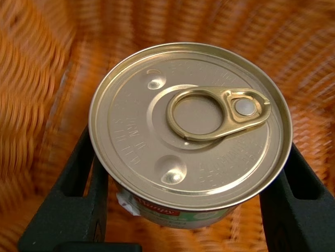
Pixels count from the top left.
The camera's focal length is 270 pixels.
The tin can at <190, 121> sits 95 millimetres from the camera.
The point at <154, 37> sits 211 millimetres from the camera.
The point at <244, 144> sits 92 millimetres from the camera.
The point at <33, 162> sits 173 millimetres from the camera.
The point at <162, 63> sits 108 millimetres from the camera.
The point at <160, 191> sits 82 millimetres from the camera.
